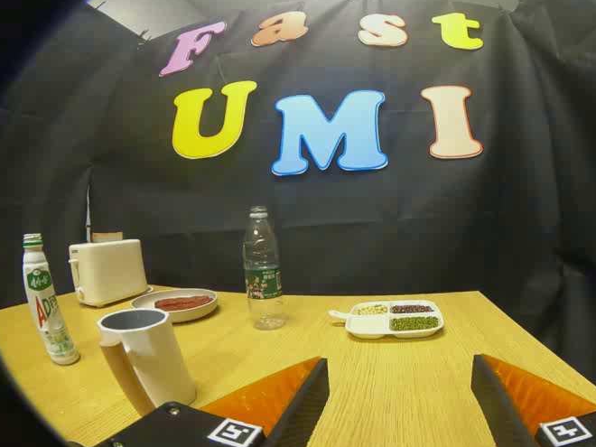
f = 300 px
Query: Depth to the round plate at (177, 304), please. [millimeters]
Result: 559 mm
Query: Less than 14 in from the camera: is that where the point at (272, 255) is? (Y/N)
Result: N
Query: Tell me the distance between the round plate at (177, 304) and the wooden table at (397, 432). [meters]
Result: 0.507 m
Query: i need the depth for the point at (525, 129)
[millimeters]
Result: 683 mm
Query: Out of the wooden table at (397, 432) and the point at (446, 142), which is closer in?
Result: The wooden table at (397, 432)
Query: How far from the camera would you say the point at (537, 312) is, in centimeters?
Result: 62.0 cm
